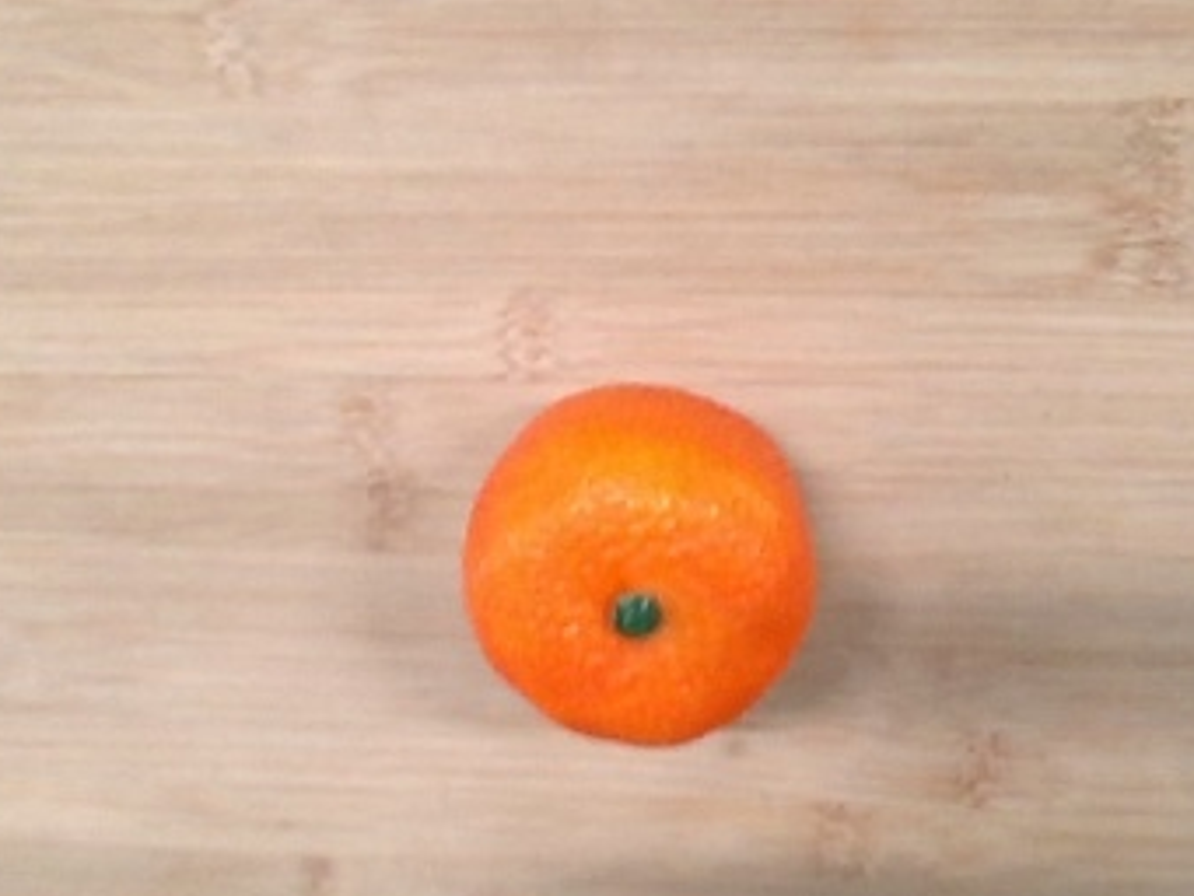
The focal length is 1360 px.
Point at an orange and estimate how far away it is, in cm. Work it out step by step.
Pixel: (639, 540)
Edge pixels: (639, 386), (639, 740)
Apparent span = 740 - 386 = 354 px
True span ≈ 6.6 cm
Depth = focal length · true span / apparent span = 1360 · 6.6 / 354 = 25.4 cm
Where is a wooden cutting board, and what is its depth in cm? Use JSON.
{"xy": [1034, 204], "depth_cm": 26.6}
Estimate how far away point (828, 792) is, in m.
0.305
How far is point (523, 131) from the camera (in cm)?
26.9
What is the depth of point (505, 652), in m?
0.245
